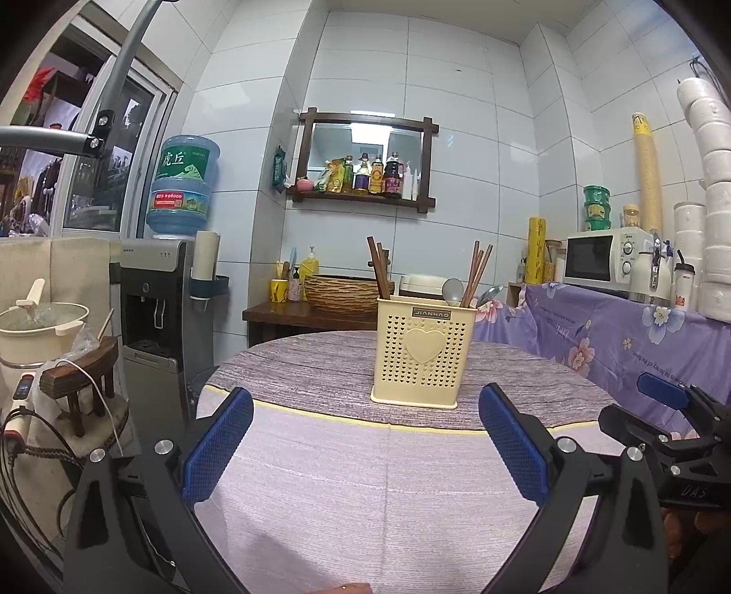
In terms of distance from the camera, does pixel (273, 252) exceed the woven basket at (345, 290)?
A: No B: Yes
B
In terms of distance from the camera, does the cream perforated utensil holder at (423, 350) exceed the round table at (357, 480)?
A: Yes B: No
A
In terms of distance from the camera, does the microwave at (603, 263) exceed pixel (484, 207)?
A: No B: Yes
A
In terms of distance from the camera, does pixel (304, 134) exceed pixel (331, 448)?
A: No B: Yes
B
